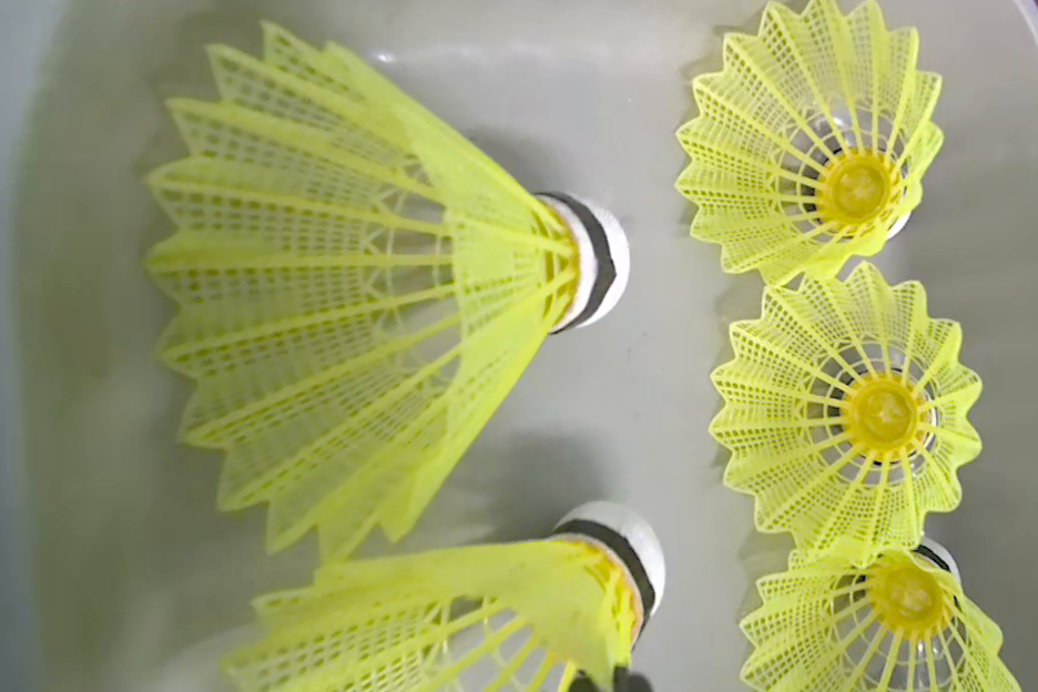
Measured from the camera, the neon yellow-green plastic shuttlecock at <811, 140> is 19.3 centimeters away.
Edge to edge, the neon yellow-green plastic shuttlecock at <811, 140> spans 5.8 centimeters.
